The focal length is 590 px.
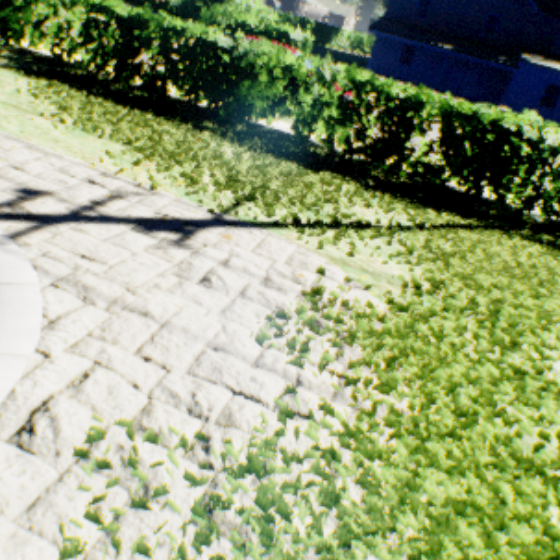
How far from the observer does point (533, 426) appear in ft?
16.2

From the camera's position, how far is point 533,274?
858 centimetres

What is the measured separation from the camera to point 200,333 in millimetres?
4793

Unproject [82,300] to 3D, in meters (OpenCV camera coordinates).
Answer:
(-1.60, 0.15, 4.74)

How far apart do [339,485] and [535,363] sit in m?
3.00

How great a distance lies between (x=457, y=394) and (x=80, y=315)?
122 inches

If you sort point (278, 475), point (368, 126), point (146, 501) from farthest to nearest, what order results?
point (368, 126)
point (278, 475)
point (146, 501)

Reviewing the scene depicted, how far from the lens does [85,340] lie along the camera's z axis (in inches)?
169

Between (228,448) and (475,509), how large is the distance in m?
1.58

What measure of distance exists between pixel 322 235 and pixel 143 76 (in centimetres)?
684

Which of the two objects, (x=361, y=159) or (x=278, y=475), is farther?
(x=361, y=159)

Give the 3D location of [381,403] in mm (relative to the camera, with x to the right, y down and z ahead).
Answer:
(754, 909, 4603)

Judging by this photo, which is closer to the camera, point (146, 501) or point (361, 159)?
point (146, 501)

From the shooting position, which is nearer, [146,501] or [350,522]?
[146,501]

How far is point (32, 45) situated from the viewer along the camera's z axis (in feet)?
45.7

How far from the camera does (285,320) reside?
5.37 meters

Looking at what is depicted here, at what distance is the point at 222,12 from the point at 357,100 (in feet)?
65.0

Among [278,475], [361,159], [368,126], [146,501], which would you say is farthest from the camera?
[361,159]

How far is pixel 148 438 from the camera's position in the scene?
3.59 m

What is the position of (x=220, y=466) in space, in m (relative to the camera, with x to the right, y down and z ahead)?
(-0.36, 1.08, 3.59)

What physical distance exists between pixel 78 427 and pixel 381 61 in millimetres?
45872

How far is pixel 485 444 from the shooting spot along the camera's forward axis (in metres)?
4.47

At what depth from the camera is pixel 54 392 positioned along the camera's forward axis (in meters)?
3.73
